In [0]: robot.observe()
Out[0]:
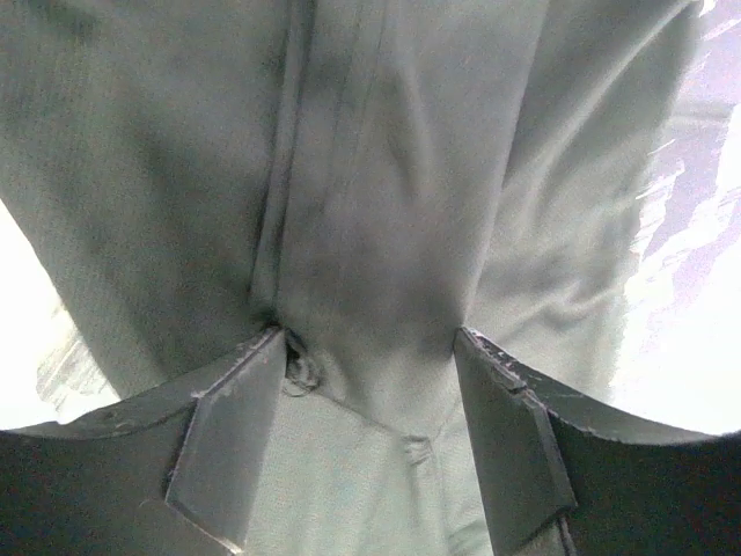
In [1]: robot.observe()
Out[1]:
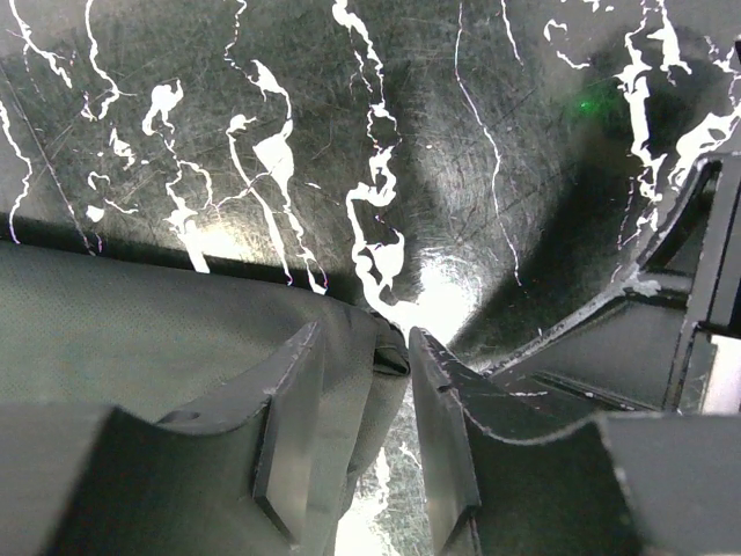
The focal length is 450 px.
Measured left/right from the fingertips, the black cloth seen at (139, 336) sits 9 centimeters to the left.
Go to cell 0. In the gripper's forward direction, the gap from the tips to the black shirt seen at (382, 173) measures 3 centimeters.
